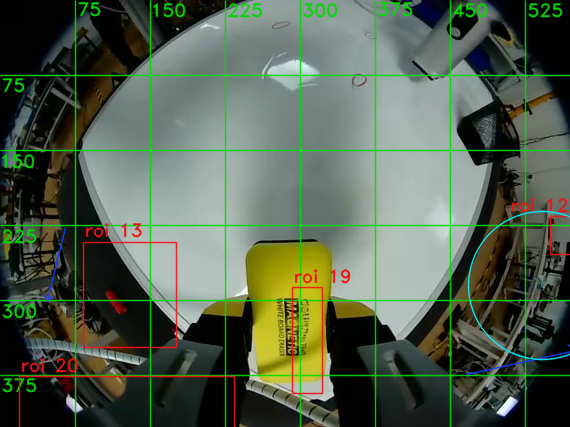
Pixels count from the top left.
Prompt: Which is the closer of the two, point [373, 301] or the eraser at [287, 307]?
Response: The eraser at [287, 307], by the look of it.

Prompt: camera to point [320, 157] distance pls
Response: The camera is 0.171 m from point [320, 157].

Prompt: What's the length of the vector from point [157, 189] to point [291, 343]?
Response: The distance is about 0.190 m.

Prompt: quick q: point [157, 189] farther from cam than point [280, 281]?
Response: Yes

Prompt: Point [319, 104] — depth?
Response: About 0.172 m.

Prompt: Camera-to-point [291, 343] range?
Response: Point [291, 343] sits about 0.089 m away.

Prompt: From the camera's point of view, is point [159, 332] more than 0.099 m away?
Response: Yes

